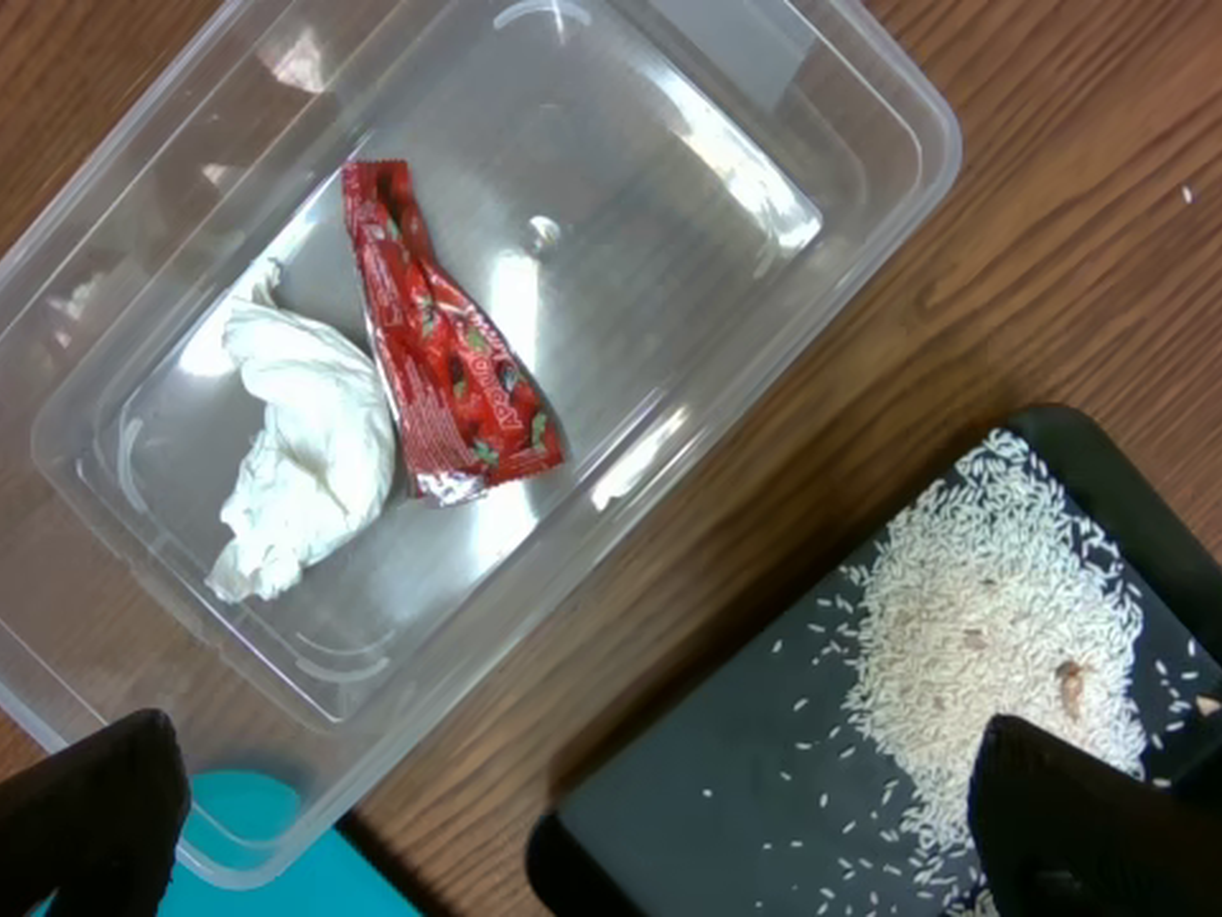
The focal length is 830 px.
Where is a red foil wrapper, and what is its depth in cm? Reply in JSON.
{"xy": [469, 408], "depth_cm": 31.4}
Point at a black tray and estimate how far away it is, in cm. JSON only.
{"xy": [645, 849], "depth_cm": 35.4}
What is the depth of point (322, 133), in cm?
33.0
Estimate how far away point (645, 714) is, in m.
0.351
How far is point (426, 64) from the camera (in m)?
0.328
